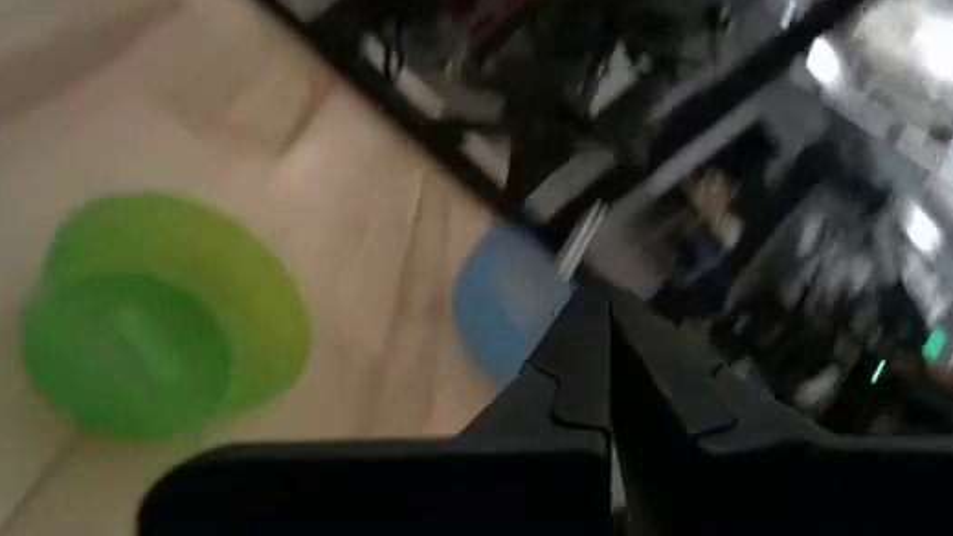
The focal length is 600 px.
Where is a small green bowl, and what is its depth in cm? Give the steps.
Location: (153, 336)
Endpoints: (166, 195), (166, 441)
Apparent size = 441 - 195 = 246 px
Real size: about 11.5 cm
Depth = focal length * real size / apparent size = 600 * 11.5 / 246 = 28.0 cm
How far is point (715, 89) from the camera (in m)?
0.776
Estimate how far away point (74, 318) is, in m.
0.260
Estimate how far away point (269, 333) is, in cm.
30.5
